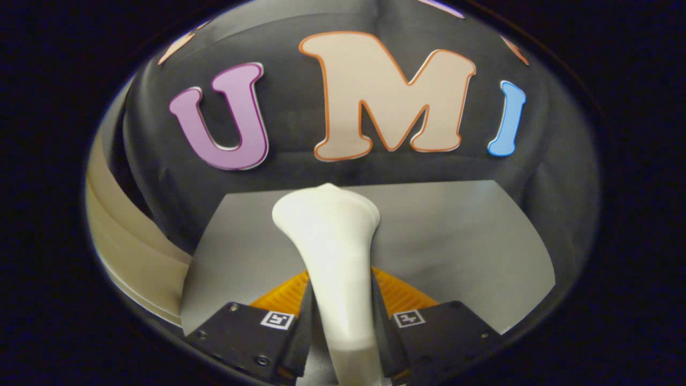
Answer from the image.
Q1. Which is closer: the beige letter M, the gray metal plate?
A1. The gray metal plate

